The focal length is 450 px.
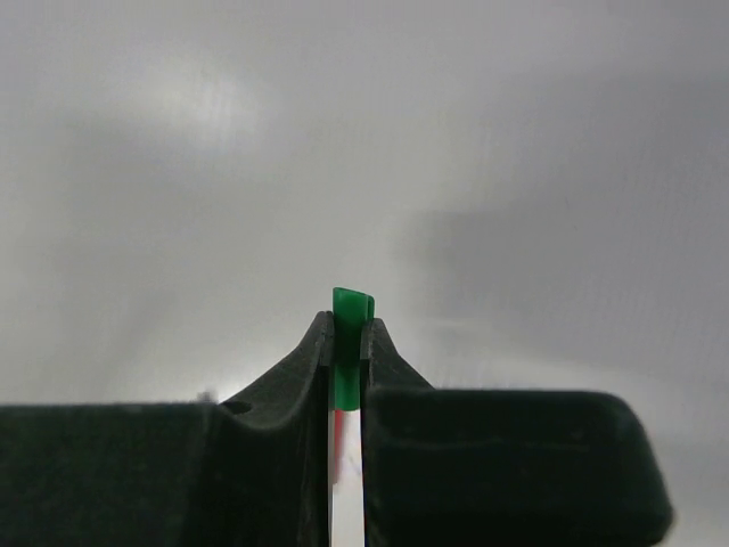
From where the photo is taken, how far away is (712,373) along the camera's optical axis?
0.181 metres

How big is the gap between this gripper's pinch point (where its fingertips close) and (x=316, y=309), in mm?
63

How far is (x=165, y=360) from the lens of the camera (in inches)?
8.78

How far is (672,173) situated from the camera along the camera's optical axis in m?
0.179

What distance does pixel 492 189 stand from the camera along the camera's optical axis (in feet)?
0.629

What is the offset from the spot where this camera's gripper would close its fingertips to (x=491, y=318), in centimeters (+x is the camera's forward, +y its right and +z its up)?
(4.5, 5.5, -0.4)

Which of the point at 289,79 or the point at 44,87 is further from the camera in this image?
the point at 44,87

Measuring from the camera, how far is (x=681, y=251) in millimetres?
180

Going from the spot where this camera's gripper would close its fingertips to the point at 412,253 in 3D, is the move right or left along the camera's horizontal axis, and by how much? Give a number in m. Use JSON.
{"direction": "right", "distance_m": 0.021}

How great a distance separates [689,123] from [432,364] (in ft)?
0.472

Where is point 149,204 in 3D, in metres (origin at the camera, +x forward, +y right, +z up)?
(0.220, -0.110, 0.032)

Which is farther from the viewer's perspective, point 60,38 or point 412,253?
point 60,38

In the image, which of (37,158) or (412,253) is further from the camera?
(37,158)

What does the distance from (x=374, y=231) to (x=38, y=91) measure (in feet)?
0.623

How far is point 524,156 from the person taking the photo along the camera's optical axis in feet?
0.620

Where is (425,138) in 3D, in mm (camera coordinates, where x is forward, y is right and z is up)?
(196, 23, 58)

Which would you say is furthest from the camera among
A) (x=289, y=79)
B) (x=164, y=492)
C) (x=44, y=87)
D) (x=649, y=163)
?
(x=44, y=87)

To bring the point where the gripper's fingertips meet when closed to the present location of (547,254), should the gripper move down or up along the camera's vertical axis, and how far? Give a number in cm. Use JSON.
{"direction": "up", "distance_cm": 2.3}

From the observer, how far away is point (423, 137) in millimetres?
196

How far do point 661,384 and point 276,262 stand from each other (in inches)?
6.89

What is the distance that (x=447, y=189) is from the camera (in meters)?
0.195

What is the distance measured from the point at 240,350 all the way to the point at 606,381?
0.165 metres

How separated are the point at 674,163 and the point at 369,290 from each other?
136 mm

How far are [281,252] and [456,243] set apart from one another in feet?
0.263

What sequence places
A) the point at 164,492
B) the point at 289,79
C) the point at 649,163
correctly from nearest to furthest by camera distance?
the point at 164,492, the point at 649,163, the point at 289,79

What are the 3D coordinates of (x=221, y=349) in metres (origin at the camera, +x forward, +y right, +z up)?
(0.217, -0.074, -0.038)

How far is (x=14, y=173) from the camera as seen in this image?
233mm
